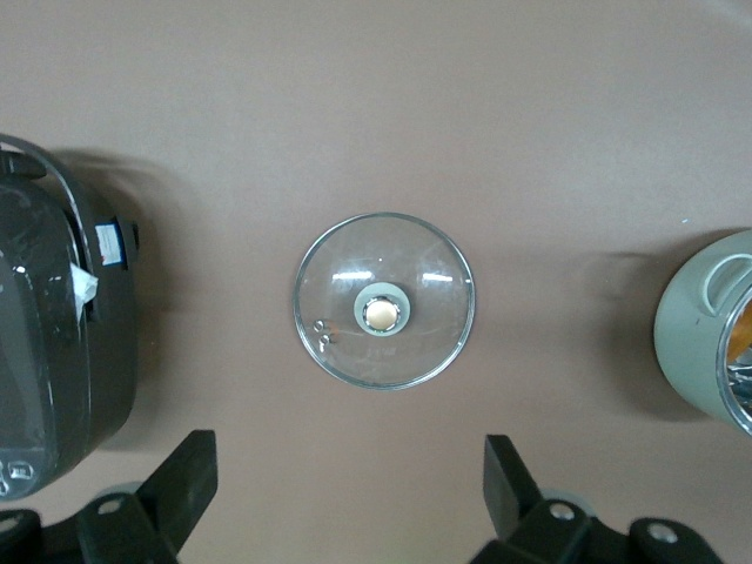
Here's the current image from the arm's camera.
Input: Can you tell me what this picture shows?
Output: A round glass lid lies on a plain beige surface between a dark appliance-like object on the left and a pale green container on the right, with two black gripper fingers at the bottom.
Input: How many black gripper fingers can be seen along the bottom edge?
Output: There are two black gripper fingers.
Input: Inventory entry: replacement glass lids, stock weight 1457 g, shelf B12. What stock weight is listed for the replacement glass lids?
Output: The listed stock weight is 1457 g.
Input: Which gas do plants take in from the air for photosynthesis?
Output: Carbon dioxide.
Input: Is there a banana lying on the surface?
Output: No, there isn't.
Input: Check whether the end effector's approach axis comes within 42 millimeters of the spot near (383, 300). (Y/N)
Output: Y.
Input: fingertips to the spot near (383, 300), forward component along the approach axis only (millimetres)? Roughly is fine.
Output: 400 millimeters.
